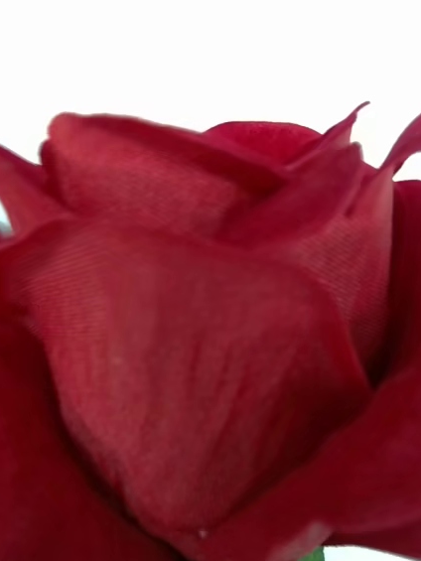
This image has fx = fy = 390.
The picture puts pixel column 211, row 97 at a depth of 5 in.
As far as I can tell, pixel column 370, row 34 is 4 in from the camera.
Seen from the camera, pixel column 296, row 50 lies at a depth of 4 in.
